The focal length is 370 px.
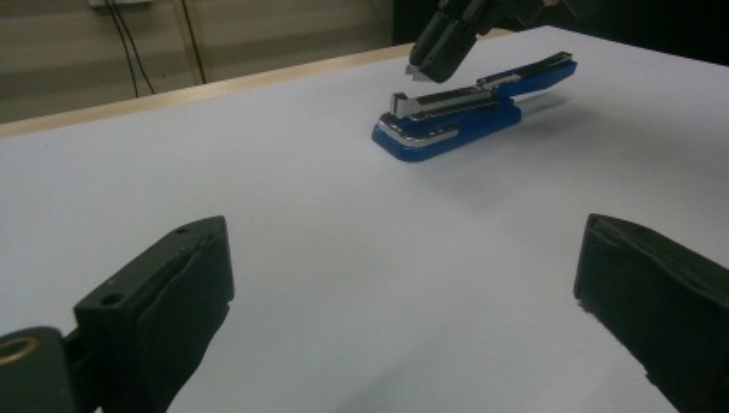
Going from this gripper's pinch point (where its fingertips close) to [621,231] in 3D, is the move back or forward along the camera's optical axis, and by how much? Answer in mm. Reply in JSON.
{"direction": "back", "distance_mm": 35}

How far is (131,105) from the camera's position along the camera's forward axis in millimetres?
404

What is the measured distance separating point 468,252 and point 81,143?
1.016 ft

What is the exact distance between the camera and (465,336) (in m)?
0.17

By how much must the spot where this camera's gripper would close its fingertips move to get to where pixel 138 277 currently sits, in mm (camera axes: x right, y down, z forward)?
(-49, 5, -49)

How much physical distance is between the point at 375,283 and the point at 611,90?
36.4 cm

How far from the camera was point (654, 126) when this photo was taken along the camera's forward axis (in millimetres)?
331

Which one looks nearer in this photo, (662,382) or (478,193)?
(662,382)

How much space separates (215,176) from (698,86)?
0.50m

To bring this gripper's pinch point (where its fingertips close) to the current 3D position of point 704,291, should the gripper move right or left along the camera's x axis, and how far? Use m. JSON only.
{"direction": "right", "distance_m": 0.046}

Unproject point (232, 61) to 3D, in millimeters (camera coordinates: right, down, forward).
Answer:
(-506, -558, 1423)

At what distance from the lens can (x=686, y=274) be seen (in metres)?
0.07

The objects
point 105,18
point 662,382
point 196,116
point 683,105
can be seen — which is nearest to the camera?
point 662,382

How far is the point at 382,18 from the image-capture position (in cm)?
168.0

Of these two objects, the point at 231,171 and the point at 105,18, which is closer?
the point at 231,171

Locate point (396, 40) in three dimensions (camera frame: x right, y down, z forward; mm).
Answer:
(126, -674, 1508)

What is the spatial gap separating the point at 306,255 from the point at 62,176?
0.650 feet

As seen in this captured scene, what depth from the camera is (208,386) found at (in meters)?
0.15

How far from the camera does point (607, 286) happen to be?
81 mm

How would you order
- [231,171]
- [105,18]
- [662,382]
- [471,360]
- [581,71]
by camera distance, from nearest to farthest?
1. [662,382]
2. [471,360]
3. [231,171]
4. [581,71]
5. [105,18]

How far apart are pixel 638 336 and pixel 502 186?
0.632ft

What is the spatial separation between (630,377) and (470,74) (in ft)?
1.15

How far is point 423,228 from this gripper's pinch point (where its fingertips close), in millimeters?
114

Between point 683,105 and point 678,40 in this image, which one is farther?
point 678,40

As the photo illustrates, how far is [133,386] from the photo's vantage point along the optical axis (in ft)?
0.20

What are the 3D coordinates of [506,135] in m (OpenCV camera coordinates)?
(0.120, -0.061, 0.316)

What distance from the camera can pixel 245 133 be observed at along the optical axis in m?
0.32
